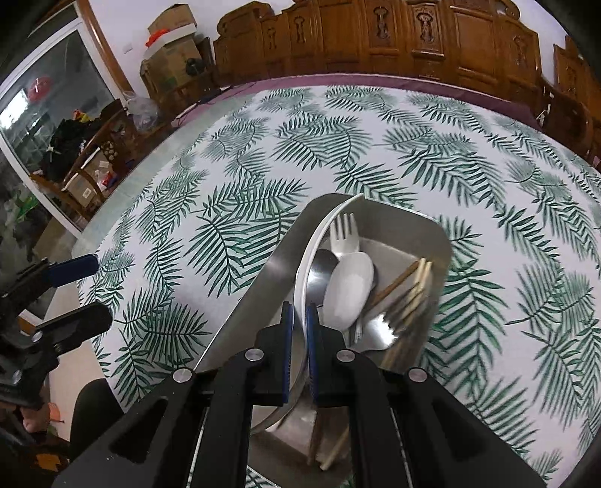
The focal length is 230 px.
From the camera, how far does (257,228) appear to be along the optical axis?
271mm

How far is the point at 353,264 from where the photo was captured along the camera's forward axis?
175 mm

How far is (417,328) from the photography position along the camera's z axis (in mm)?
162

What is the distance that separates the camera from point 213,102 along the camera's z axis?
116.7 centimetres

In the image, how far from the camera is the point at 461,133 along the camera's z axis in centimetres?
28.4

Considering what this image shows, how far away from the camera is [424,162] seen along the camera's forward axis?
0.866 ft

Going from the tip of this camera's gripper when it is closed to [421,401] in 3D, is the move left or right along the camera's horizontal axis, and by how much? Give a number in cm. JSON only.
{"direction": "right", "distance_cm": 3.6}

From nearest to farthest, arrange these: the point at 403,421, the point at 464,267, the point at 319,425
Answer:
the point at 403,421 < the point at 319,425 < the point at 464,267

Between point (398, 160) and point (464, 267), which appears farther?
point (398, 160)

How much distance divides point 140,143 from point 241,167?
49.32 inches

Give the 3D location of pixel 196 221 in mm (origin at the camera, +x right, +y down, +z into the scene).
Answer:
(-149, -46, 311)

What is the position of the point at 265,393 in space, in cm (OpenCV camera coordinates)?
(-1.1, 4.5, 6.4)

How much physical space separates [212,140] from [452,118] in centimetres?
52.9

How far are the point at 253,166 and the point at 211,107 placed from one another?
0.625m

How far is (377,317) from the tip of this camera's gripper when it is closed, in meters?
0.078

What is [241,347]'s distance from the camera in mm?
171

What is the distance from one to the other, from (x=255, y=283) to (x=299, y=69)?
143.9 cm

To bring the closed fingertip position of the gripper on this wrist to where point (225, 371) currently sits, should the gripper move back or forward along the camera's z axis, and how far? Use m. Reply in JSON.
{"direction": "back", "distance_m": 0.061}

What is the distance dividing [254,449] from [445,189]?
1.088 ft

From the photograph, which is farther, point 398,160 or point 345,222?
point 398,160

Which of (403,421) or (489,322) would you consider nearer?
(403,421)

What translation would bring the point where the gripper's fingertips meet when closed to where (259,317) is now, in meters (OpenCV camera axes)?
(-0.033, 0.016, 0.053)

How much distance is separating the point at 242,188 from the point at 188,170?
0.189 meters

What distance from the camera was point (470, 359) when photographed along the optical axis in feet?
0.438

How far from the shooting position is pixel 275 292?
19.2 cm

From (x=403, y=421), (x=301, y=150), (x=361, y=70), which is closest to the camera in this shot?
(x=403, y=421)

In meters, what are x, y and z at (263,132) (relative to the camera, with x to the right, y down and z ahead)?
(-0.072, -0.246, 0.421)
